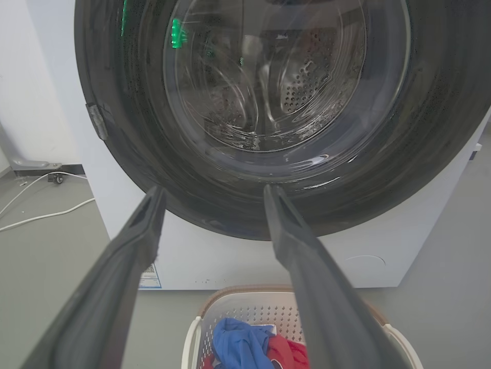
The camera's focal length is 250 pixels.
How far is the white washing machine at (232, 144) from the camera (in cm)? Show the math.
Real span ≈ 59.4 cm
Edge pixels: (77, 144), (475, 144)
Span in the image = 475 − 77 = 398 px
Depth = focal length × real span / span in the image = 250 × 59.4 / 398 = 37.3 cm
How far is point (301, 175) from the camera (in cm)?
39.3
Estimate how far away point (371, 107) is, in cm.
35.3
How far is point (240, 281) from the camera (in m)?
0.541
